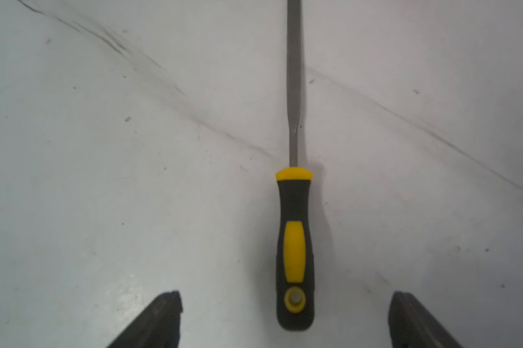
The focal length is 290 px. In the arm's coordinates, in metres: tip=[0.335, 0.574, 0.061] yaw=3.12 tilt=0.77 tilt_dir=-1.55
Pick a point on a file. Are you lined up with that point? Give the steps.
File: pixel (293, 100)
Spot straight below the gripper: (290, 296)
Gap right in the picture ≈ 0.000 m
Gap up in the picture ≈ 0.086 m
Picture right, in the arm's axes = (cos(yaw), sin(yaw)) = (cos(3.12), sin(3.12)) = (-1.000, 0.022)
Picture up, in the arm's axes = (-sin(yaw), cos(yaw)) = (-0.022, -1.000)
Move = gap right × picture right + gap up × picture up = 0.000 × (-1.000, 0.022) + 0.086 × (-0.022, -1.000) = (-0.002, -0.086) m
Target = tip + move = (0.335, 0.574) + (-0.002, -0.086) = (0.333, 0.488) m
Length of the move = √((-0.002)² + (-0.086)²) = 0.086 m
Lined up (within 0.02 m)? 0.086 ≥ 0.02, so no
